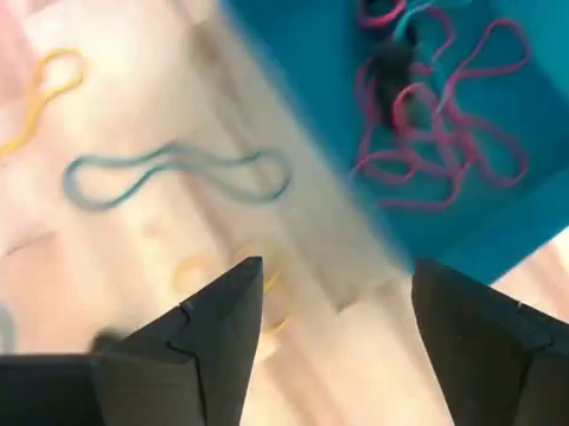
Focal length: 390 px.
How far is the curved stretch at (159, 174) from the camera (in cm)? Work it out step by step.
Actual size ≈ 15.3 cm
Endpoints: (63, 179), (290, 169)
Size in the image = √((290 − 63)² + (179 − 169)²) = 227 px
Distance = focal length × actual size / size in the image = 390 × 15.3 / 227 = 26.3 cm
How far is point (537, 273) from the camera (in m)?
0.255
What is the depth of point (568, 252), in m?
0.257
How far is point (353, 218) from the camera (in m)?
0.256
